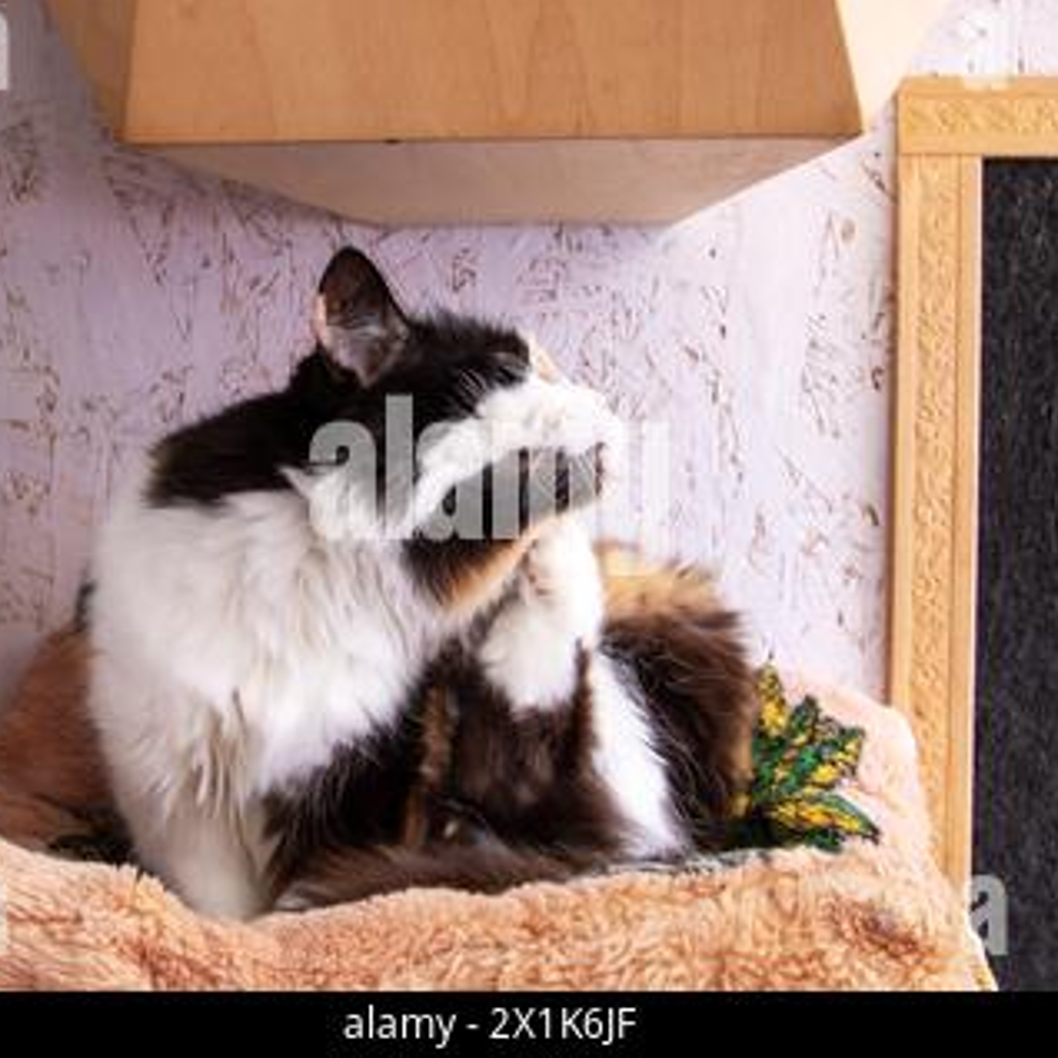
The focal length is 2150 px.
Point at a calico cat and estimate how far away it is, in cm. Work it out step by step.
Pixel: (400, 630)
Edge pixels: (101, 543), (746, 730)
Span in the image = √((746 - 101)² + (730 - 543)²) = 672 px
Actual span ≈ 27.0 cm
Distance from the camera = focal length × actual span / span in the image = 2150 × 27.0 / 672 = 86.4 cm
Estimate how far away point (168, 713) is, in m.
0.856
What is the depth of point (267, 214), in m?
1.222
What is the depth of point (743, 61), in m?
0.821
